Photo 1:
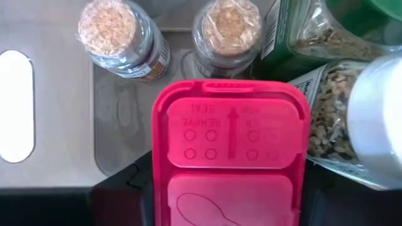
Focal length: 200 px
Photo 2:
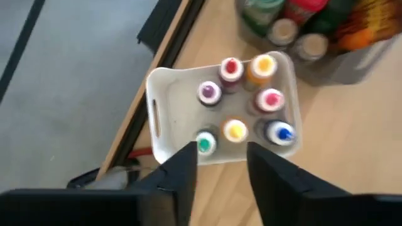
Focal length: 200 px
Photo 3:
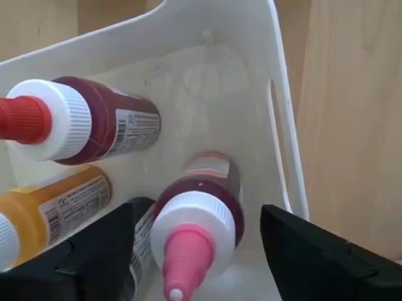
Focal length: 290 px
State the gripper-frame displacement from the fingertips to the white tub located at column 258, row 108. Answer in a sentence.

To touch the white tub located at column 258, row 108, the robot must shift its gripper 4.2 cm right, 2.8 cm up and 7.7 cm forward.

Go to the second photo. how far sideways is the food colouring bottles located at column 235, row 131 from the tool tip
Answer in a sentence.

Compared with the fingertips, the food colouring bottles located at column 235, row 131 sits off to the side by 2.8 cm right.

